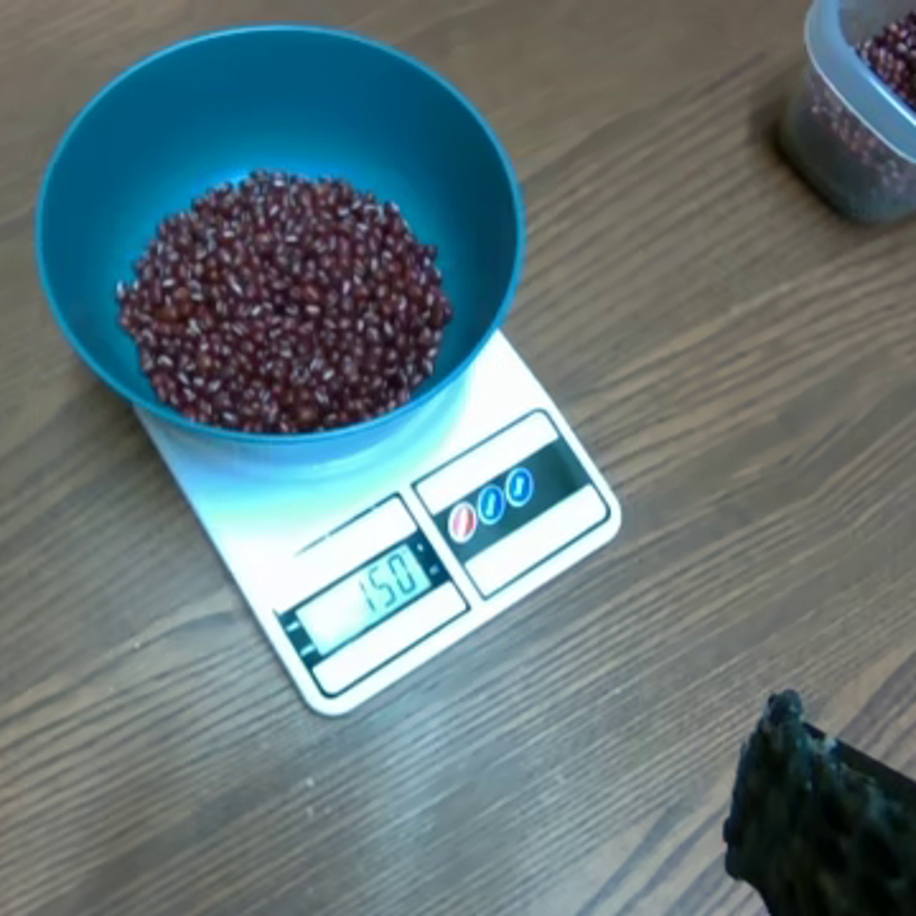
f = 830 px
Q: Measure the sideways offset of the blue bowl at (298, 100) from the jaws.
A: 0.9 inches to the left
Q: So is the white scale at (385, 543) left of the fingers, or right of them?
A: right
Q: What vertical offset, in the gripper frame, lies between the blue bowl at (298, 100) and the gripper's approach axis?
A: 2.2 inches up
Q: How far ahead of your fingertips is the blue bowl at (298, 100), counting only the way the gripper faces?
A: about 11.6 inches
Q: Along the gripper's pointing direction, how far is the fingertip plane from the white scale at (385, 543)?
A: about 8.4 inches
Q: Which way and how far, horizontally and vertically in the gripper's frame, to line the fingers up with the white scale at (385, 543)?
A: 0.4 inches to the right; 4.1 inches down
